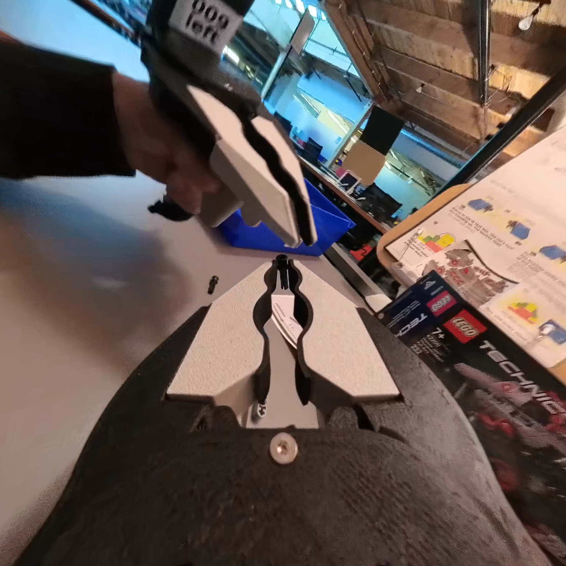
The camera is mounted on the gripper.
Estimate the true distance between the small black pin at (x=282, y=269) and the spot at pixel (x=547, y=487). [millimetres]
369 millimetres
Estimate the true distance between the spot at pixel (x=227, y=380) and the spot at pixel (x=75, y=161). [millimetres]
210 millimetres
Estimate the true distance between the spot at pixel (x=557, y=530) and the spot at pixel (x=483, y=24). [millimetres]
4585 millimetres
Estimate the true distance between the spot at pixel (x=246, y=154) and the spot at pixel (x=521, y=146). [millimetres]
7282 millimetres
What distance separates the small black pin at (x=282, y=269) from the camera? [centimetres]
14.1 centimetres
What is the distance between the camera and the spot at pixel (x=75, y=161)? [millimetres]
175 millimetres
